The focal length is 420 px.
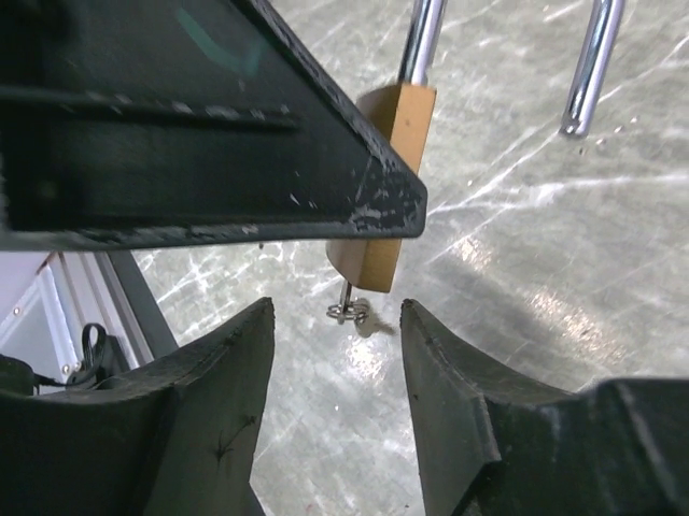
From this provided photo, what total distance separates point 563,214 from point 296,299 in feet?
0.604

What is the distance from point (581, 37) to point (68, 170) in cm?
30.1

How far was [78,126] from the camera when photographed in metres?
0.072

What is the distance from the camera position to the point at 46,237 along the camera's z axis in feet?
0.216

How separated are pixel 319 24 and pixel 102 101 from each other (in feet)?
1.307

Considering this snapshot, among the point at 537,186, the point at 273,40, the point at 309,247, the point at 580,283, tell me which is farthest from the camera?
the point at 309,247

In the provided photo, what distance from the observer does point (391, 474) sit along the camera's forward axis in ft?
0.769

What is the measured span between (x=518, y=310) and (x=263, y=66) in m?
0.196

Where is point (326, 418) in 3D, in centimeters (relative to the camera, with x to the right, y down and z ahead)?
(-1.6, 10.3, 26.6)

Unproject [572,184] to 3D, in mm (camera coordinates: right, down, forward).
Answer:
(125, -41, 238)

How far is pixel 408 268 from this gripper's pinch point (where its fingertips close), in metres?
0.131

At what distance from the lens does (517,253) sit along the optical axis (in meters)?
0.241

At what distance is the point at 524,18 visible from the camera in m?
0.293

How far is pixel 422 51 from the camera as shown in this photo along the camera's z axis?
99 millimetres

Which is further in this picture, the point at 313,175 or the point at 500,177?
the point at 500,177

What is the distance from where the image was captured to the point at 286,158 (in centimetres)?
8.6

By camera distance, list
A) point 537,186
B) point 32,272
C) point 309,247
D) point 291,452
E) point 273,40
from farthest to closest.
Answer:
point 32,272 > point 309,247 > point 291,452 > point 537,186 > point 273,40

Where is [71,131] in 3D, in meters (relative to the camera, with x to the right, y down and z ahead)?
(-0.048, -0.021, 0.072)

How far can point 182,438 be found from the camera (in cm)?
7.2

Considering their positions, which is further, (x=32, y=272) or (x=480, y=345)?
(x=32, y=272)

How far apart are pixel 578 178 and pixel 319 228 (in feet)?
0.668

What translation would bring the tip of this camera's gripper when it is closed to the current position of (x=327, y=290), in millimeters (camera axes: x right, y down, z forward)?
(-12, 6, 150)

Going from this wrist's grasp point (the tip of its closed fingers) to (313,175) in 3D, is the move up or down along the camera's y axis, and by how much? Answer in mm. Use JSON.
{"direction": "up", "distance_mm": 35}

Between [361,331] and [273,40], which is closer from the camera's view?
[273,40]

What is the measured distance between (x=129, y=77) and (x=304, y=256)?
0.248 metres

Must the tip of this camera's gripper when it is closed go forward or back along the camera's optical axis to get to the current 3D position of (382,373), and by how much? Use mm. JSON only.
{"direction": "forward", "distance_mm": 108}

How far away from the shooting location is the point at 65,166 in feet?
0.237
